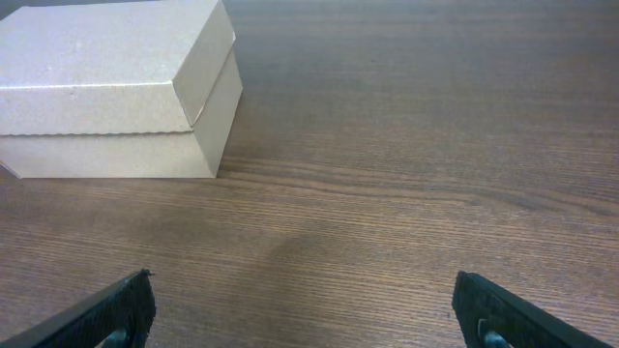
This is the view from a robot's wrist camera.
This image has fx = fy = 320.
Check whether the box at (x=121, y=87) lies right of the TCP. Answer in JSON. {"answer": false}
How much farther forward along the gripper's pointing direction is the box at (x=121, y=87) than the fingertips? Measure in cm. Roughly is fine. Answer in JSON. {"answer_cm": 14}
